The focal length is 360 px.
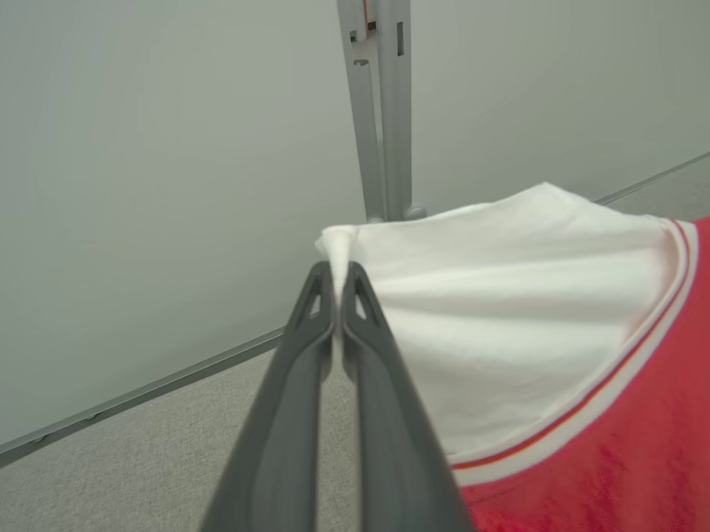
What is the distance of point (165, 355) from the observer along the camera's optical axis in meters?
0.585

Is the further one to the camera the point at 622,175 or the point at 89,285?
the point at 622,175

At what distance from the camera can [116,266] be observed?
456 millimetres

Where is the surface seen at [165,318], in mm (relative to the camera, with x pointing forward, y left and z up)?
(538, 293, -81)

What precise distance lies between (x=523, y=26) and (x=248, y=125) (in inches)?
14.31

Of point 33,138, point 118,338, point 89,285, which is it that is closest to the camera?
point 33,138

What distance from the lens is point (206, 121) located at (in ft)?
1.276

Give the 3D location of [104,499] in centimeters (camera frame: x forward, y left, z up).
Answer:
(20.8, 15.4, -14.4)

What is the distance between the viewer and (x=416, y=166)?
52.9 centimetres

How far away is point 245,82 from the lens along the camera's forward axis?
380 mm

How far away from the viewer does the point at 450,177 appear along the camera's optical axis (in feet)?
1.842

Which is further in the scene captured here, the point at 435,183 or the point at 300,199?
the point at 435,183

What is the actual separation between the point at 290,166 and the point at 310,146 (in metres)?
0.037

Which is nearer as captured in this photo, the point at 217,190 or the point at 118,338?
the point at 217,190

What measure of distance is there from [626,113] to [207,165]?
669 mm

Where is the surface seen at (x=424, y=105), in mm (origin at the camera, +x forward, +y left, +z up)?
(472, -90, 210)

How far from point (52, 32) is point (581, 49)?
2.064ft

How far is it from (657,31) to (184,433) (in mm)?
777

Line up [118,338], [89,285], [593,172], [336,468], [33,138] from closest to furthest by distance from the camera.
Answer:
[336,468] → [33,138] → [89,285] → [118,338] → [593,172]

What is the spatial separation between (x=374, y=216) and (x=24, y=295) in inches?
19.51

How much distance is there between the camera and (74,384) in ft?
1.814

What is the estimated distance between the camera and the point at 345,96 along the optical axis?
16.93 inches

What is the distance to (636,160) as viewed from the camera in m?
0.699
